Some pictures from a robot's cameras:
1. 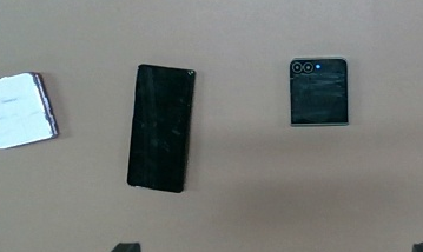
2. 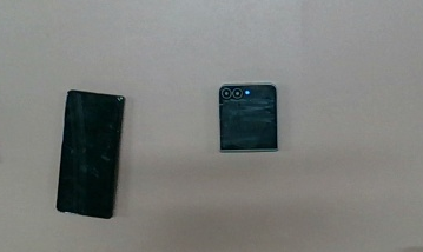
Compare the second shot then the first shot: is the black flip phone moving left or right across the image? right
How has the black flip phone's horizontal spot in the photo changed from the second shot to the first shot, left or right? right
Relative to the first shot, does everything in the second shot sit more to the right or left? left
